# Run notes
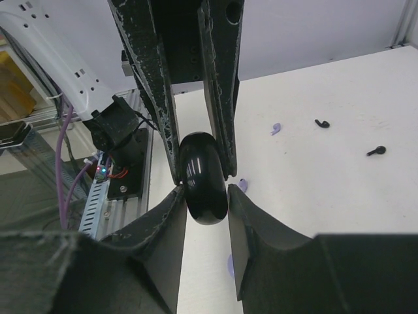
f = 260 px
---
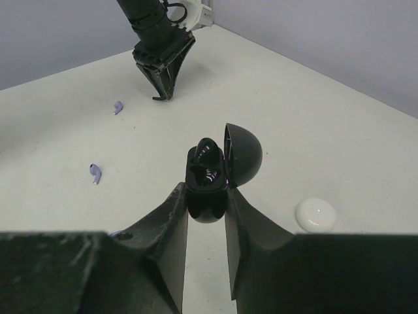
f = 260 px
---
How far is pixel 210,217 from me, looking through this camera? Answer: around 12.8 centimeters
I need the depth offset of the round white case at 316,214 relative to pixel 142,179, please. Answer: around -5.8 centimeters
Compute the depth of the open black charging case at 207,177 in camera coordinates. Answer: around 12.5 centimeters
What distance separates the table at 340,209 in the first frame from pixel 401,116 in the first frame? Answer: around 26.8 centimeters
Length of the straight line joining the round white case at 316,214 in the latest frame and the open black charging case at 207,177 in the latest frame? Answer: around 24.4 centimeters
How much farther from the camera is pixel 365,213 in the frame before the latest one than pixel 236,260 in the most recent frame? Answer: 29.4 centimeters
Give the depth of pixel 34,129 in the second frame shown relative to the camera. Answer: around 45.0 centimeters
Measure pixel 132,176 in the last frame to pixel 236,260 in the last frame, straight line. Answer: around 31.7 centimeters
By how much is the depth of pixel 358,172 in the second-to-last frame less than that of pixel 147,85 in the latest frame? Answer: 11.5 centimeters
